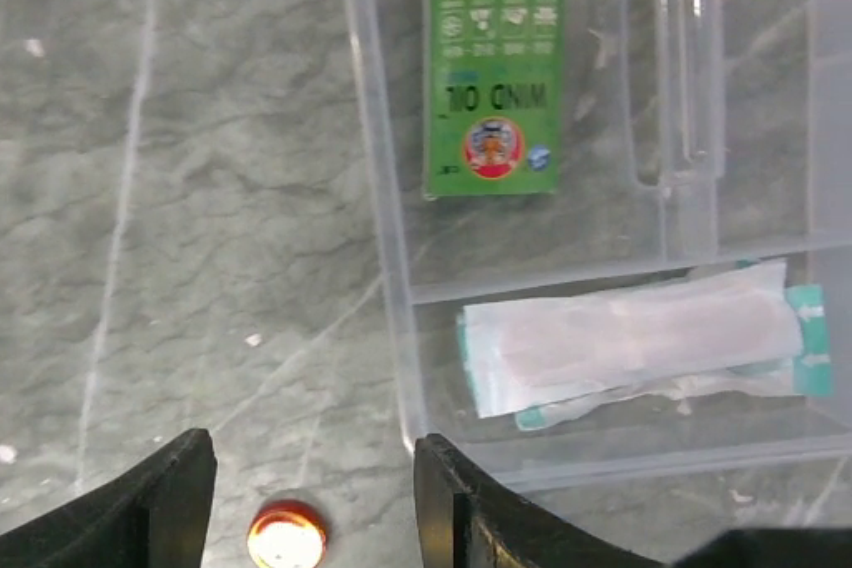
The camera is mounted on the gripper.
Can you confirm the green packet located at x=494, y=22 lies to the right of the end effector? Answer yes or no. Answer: Yes.
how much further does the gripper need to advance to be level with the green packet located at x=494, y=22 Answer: 3.2 inches.
